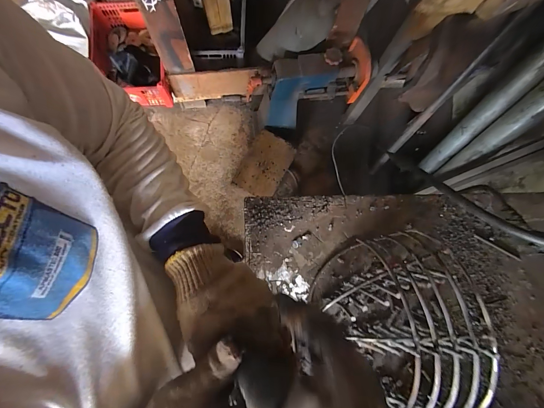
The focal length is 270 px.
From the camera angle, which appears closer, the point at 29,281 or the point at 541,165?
the point at 29,281

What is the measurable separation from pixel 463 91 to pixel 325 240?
47.29 inches

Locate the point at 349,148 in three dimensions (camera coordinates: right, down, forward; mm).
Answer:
(419, -304, 1499)

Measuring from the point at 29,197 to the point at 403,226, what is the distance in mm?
443

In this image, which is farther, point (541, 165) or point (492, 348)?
point (541, 165)

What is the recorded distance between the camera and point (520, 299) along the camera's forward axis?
1.405 feet

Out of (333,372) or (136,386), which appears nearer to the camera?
(333,372)

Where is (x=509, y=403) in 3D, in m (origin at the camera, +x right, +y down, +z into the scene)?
(0.336, 0.283, 0.397)

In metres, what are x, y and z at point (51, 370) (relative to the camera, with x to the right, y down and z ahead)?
(-0.159, 0.120, 0.185)

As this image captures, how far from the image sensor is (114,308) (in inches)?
8.84

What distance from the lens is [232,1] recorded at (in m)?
1.315

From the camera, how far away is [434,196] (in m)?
0.442

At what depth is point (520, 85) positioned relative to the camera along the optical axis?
33.58 inches

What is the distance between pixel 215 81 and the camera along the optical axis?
3.891ft

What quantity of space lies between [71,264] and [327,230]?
0.324 meters

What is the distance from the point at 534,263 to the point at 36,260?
621mm

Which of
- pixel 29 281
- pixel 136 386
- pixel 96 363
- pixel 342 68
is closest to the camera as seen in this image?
pixel 29 281

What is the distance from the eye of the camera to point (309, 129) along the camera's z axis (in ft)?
4.584

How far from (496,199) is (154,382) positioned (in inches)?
21.08

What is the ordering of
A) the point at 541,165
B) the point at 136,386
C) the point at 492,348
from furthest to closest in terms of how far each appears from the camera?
the point at 541,165
the point at 492,348
the point at 136,386

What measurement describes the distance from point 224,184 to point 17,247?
3.933ft

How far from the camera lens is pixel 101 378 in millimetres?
218

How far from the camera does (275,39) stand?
3.540ft
